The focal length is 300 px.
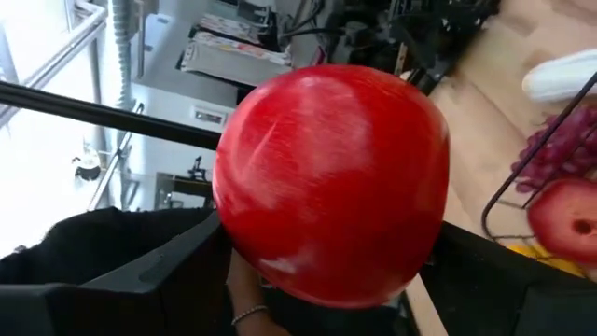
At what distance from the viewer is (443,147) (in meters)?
0.081

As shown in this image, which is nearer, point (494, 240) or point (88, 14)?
point (494, 240)

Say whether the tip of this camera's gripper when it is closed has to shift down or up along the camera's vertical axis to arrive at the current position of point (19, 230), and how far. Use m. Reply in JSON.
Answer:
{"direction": "down", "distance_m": 0.674}

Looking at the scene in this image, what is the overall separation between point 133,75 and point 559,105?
6060 millimetres

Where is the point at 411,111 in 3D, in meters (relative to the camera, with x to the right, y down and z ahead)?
(0.030, -0.015, 0.077)

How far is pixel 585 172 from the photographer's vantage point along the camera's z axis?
1.135 ft

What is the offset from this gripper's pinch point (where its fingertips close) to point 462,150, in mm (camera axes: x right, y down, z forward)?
(281, -52, 421)

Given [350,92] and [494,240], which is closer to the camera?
[350,92]

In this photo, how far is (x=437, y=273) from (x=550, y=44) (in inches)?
19.83

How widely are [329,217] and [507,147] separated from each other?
487mm

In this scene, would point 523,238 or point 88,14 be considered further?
point 88,14

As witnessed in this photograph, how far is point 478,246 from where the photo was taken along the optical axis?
7.5 centimetres

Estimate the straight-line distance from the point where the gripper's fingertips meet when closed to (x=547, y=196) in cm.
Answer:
26.8

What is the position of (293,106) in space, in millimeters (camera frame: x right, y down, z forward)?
(-1, -17, 81)

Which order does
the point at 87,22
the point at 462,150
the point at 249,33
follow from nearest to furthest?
1. the point at 462,150
2. the point at 87,22
3. the point at 249,33

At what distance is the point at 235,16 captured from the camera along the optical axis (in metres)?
6.105

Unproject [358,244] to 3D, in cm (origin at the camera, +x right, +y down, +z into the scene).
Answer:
(1.6, 1.9, 7.7)

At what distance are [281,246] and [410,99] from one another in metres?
0.052

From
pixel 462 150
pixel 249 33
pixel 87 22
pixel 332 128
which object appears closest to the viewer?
pixel 332 128

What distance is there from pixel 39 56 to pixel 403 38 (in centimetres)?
448.7

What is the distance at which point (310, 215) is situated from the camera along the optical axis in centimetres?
7.7

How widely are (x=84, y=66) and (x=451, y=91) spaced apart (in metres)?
5.184

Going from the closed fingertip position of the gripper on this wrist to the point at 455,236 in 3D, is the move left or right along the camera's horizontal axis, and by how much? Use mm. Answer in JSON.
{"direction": "right", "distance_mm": 33}

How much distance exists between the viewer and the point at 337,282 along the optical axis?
82mm

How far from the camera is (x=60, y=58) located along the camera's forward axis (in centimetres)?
353.5

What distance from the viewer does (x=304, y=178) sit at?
3.03 inches

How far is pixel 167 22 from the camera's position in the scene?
548.9 centimetres
